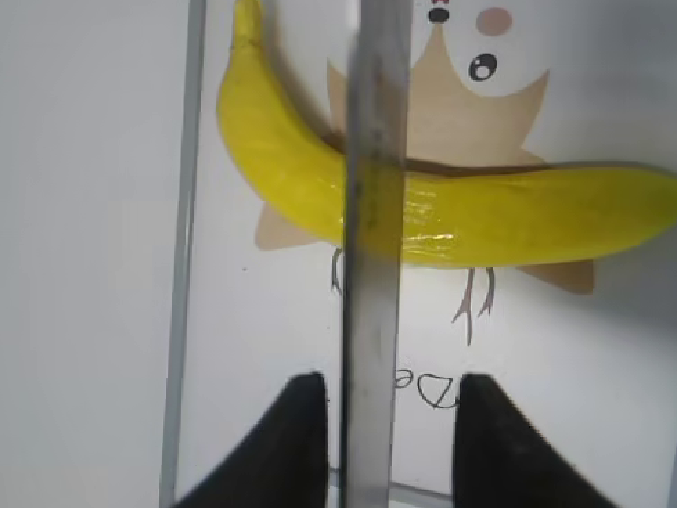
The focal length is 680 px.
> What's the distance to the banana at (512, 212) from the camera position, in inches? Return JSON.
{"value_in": 9}
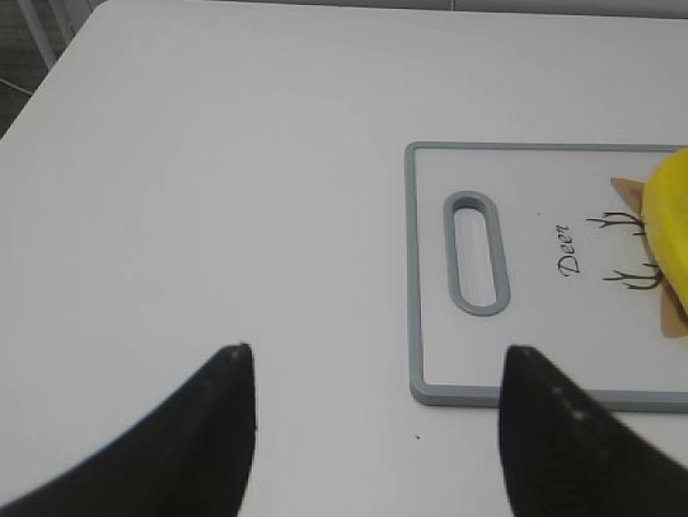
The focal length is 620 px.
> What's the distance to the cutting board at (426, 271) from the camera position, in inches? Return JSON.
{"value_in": 17}
